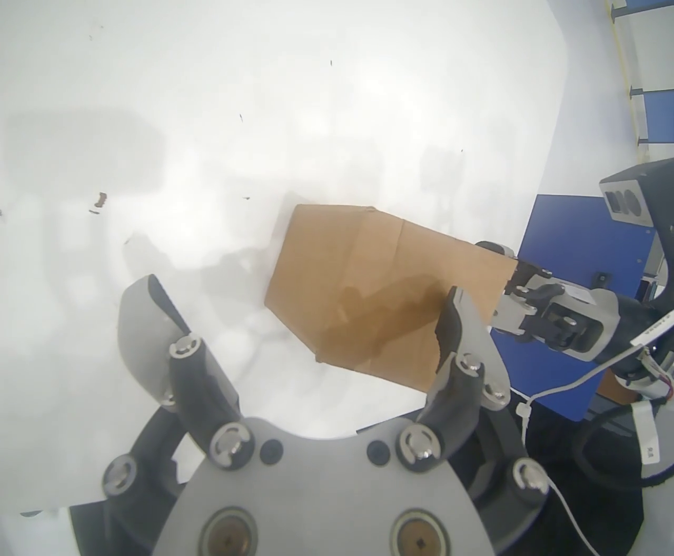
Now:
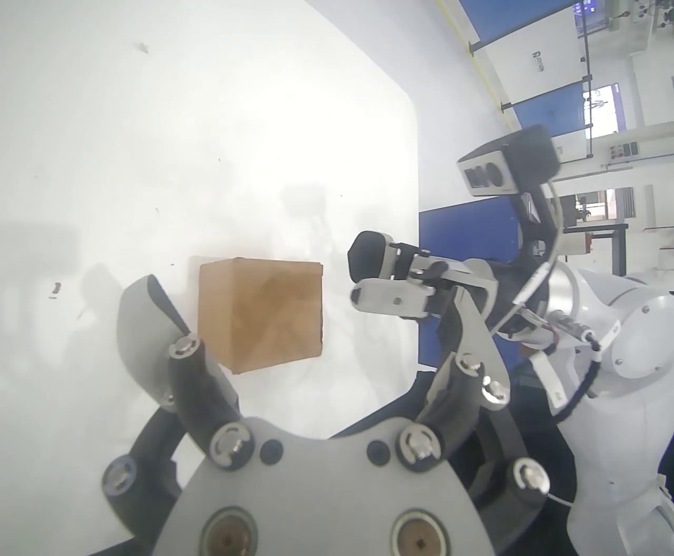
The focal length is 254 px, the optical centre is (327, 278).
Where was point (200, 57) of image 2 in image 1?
out of view
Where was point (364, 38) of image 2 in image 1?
out of view
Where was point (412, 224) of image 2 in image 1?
[526, 208]
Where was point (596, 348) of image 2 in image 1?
out of view
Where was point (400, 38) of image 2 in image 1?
out of view
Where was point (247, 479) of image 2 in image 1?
on the gripper
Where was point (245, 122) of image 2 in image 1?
[382, 13]
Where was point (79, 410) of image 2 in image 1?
[116, 357]
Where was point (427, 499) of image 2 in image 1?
on the gripper
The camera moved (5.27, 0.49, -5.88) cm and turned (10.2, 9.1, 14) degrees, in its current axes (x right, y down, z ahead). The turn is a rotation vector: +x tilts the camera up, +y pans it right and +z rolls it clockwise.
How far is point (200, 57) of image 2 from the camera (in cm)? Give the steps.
Same point in image 1: out of view, so can't triangulate
Estimated depth: about 22.8 cm
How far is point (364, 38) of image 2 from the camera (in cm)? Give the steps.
Same point in image 1: out of view, so can't triangulate
Estimated depth: about 148.2 cm
